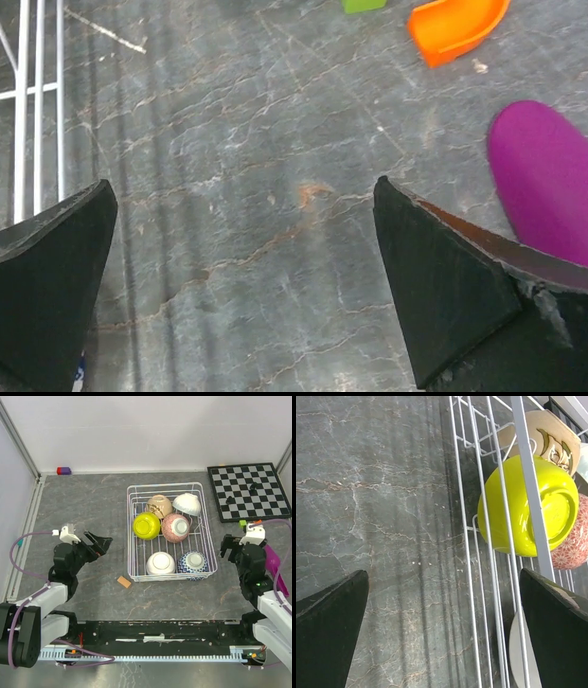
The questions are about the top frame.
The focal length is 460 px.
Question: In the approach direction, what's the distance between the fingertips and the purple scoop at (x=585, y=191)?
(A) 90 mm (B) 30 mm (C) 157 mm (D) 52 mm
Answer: B

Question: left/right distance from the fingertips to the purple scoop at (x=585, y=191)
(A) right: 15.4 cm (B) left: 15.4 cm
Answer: A

